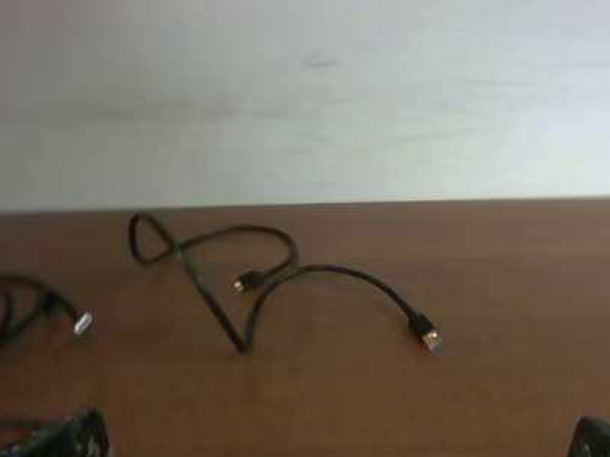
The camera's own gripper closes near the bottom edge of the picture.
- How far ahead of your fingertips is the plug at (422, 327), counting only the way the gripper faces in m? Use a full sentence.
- Only counting the approach direction, the plug at (422, 327) is forward of the fingertip plane by 0.253 metres.
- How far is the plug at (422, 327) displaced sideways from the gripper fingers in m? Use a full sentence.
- The lateral move that lines the hand up with the plug at (422, 327) is 0.058 metres to the right.
